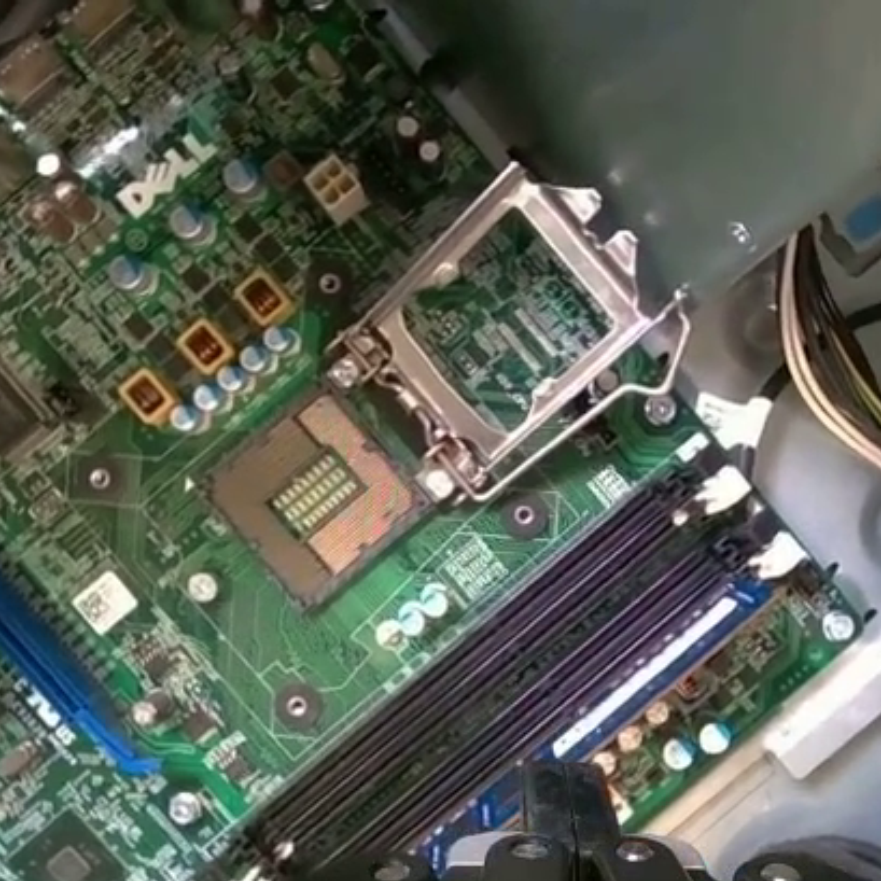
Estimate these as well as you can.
width of the open processor socket: 0.039 metres
estimated depth of the open processor socket: 0.212 metres
